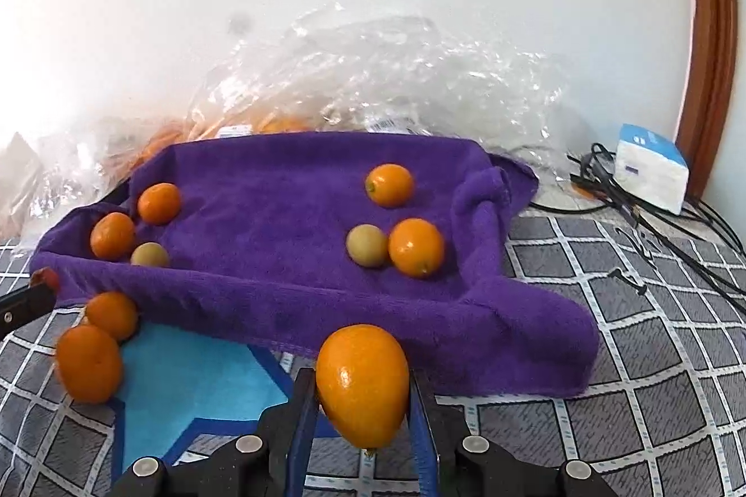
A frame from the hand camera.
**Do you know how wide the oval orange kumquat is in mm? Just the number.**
30

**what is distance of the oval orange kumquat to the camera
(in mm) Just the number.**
102

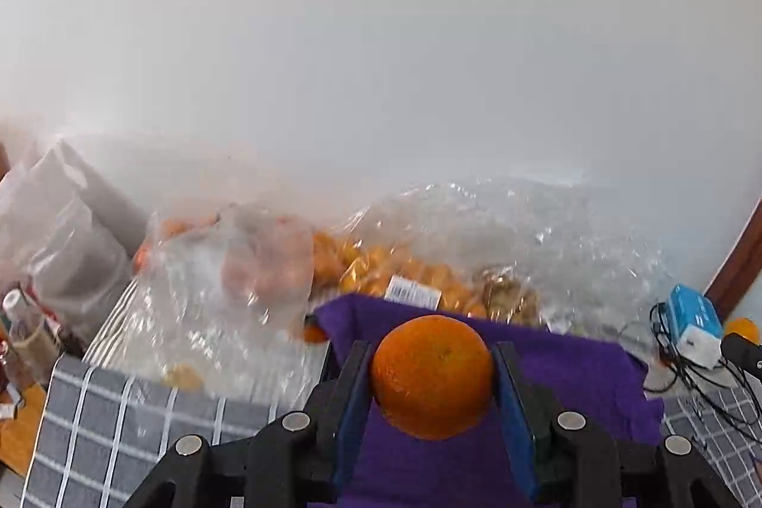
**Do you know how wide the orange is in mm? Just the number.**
37

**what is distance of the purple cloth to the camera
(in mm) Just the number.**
384

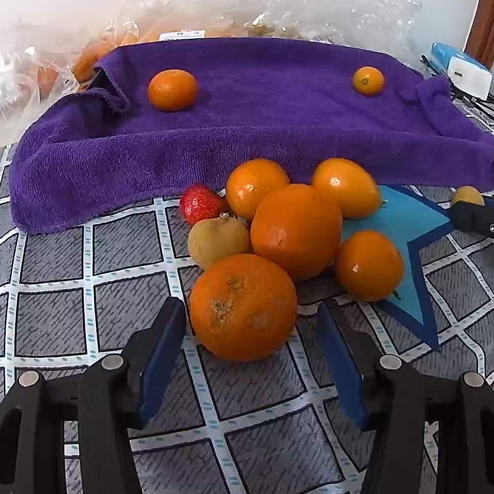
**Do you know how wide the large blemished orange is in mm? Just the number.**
39

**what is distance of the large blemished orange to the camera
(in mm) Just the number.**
96

